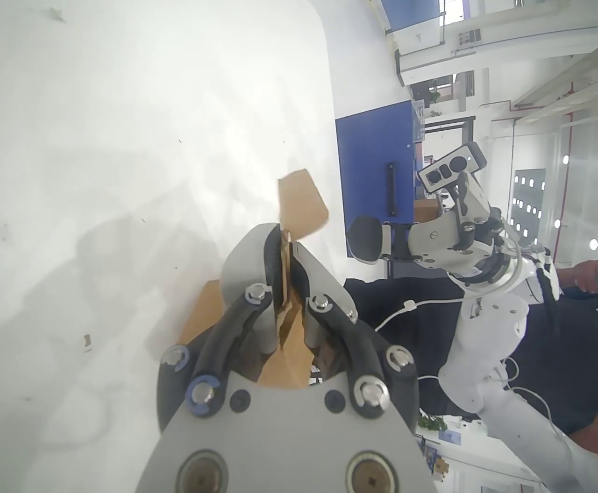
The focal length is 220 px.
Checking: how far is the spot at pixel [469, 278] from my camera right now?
Roughly 257 mm.
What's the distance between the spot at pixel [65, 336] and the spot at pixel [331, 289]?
Roughly 168 mm.
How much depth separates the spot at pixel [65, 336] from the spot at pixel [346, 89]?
Roughly 2354 mm.
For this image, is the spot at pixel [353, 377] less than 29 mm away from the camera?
Nope.
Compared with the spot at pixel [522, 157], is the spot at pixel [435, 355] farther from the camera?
Nope.
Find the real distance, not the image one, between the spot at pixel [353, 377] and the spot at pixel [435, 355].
Roughly 688 mm.
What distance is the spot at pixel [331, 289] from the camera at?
Roughly 101 mm.
